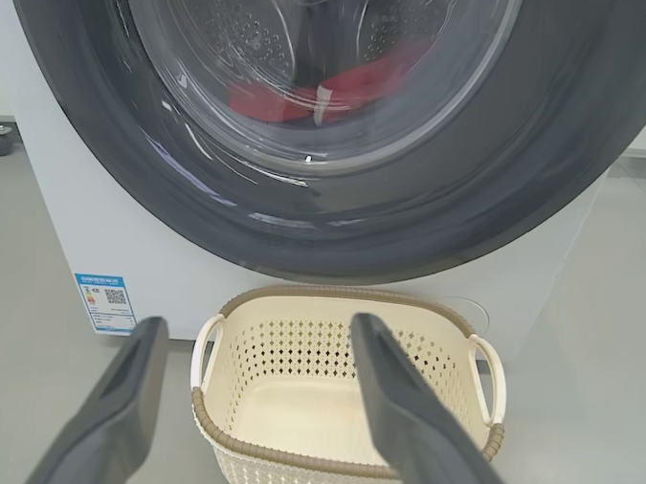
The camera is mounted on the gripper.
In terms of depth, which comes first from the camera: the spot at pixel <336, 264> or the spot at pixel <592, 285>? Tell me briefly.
I'd say the spot at pixel <336, 264>.

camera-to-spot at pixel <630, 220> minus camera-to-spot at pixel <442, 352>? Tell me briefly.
About 532 millimeters further away.

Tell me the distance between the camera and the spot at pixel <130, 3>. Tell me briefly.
Approximately 374 millimeters.

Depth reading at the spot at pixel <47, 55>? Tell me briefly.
That's 367 millimeters.

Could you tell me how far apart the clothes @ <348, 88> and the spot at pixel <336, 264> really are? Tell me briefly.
About 162 millimeters, straight-line.

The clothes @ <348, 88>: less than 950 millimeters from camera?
Yep

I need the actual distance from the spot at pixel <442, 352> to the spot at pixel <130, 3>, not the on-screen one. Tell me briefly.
That's roughly 436 millimeters.

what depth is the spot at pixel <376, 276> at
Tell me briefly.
That's 432 millimeters.

